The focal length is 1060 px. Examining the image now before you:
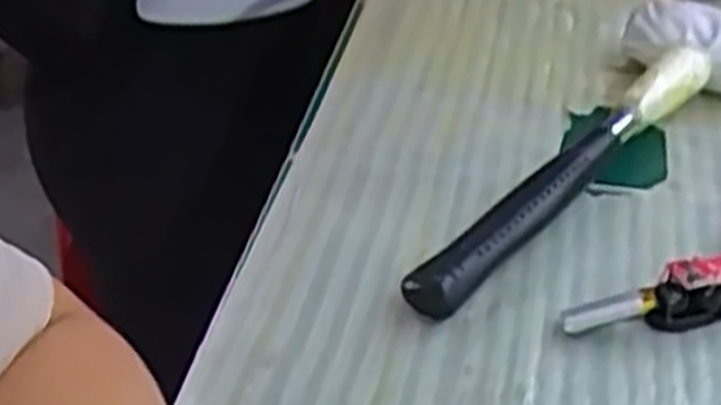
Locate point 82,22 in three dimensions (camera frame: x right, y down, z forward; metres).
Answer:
(-0.218, -0.141, 0.814)

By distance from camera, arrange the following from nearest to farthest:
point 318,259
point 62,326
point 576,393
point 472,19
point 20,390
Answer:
1. point 20,390
2. point 62,326
3. point 576,393
4. point 318,259
5. point 472,19

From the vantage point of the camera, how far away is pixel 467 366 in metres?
0.382

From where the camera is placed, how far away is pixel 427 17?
61.2 centimetres

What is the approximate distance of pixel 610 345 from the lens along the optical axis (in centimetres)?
39.3

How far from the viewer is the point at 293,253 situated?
0.437 meters

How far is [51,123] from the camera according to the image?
83.4cm

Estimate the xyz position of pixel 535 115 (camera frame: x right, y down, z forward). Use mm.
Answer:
(84, -42, 516)

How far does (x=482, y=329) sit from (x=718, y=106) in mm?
200

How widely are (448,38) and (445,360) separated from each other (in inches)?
9.83

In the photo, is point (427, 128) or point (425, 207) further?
point (427, 128)

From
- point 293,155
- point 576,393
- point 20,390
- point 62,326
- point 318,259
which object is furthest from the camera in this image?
point 293,155

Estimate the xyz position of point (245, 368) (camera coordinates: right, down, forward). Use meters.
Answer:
(-0.041, 0.060, 0.381)

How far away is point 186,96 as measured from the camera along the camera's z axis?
780 mm

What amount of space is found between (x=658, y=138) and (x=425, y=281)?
0.518ft

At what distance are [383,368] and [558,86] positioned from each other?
8.89 inches

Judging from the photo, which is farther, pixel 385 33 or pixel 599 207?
pixel 385 33

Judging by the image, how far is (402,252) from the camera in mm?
431

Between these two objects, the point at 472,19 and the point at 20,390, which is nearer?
the point at 20,390

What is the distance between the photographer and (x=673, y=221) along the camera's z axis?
46.0cm

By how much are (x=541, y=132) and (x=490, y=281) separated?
0.109 metres

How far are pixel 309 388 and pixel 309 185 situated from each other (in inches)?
5.30

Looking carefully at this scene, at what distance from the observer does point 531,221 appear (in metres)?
0.424
